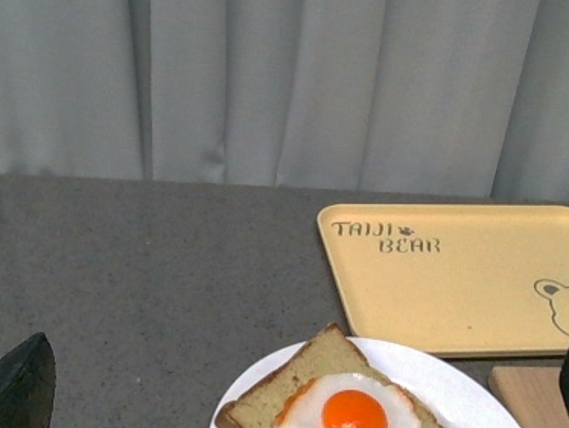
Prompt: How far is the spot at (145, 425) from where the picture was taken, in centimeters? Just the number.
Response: 40.4

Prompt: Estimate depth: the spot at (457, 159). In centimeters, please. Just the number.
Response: 72.5

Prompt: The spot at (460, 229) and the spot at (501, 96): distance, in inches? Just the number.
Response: 6.0

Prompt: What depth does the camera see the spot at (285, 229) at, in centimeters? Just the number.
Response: 65.2

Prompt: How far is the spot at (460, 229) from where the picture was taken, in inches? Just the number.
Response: 26.8

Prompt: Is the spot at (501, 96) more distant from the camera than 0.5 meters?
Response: yes

